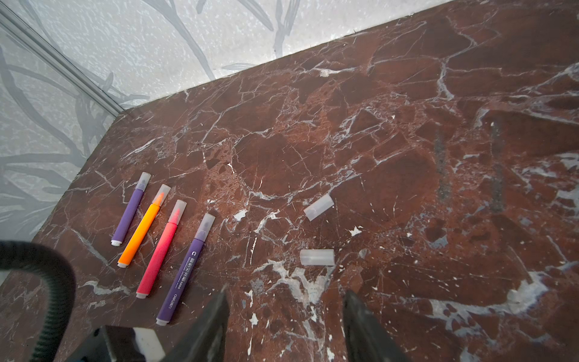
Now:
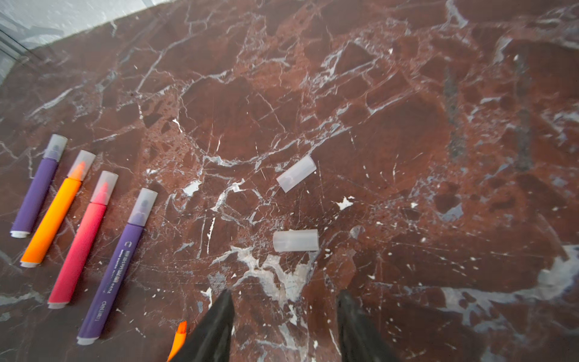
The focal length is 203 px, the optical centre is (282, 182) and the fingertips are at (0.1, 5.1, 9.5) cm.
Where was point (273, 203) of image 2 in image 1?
[301, 228]
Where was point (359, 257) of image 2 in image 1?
[365, 272]
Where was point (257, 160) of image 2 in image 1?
[289, 196]
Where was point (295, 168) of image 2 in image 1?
[318, 203]
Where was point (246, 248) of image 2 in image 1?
[279, 261]
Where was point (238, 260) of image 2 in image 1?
[273, 270]
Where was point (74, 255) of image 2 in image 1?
[155, 260]
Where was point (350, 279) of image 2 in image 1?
[358, 289]
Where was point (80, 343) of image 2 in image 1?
[157, 323]
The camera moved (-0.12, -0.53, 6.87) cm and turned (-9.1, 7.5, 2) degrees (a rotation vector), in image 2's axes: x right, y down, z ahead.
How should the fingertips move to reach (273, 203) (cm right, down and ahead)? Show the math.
Same point in image 1: (301, 228)
Lens distortion: small
With the camera's turn undone = (301, 228) rotated by (9.1, -7.5, -2) degrees = (275, 195)
Parallax in y = 195 - 203 = -8 px, too small to triangulate
Estimated depth ~ 18.9 cm
Right of the camera ~ -0.9 cm
Down from the camera ~ 1.8 cm
From the fingertips = (right, down, depth) - fingertips = (-0.9, 1.8, 18.9) - (0.1, 5.1, 9.5) = (-1.0, -3.3, 9.4) cm
Would closing now pinch that exact spot? no
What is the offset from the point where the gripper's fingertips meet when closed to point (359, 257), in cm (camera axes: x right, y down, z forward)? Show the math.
Same point in image 1: (365, 272)
Lens distortion: small, but non-square pixels can throw off triangulation
Estimated depth ~ 15.7 cm
Right of the camera ~ 5.9 cm
Down from the camera ~ 5.4 cm
From the fingertips = (right, down, depth) - fingertips = (5.9, 5.4, 15.7) - (0.1, 5.1, 9.5) = (5.8, 0.3, 6.2) cm
Would closing now pinch that exact spot? no
